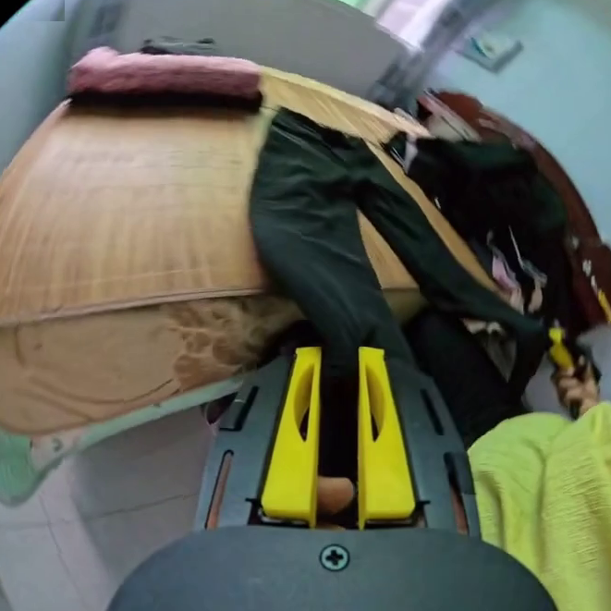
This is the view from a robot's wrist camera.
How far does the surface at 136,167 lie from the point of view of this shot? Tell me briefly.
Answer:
The z-distance from the camera to the surface at 136,167 is 42.1 centimetres.
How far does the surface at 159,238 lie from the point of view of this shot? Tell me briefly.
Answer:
The z-distance from the camera to the surface at 159,238 is 35.8 centimetres.
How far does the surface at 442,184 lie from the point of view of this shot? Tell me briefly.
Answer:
The z-distance from the camera to the surface at 442,184 is 95.9 centimetres.
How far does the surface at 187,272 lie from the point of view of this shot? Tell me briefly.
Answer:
The z-distance from the camera to the surface at 187,272 is 34.3 centimetres.
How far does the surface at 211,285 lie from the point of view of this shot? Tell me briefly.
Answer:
The z-distance from the camera to the surface at 211,285 is 34.7 centimetres.
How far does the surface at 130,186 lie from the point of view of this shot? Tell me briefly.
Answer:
The z-distance from the camera to the surface at 130,186 is 39.2 centimetres.
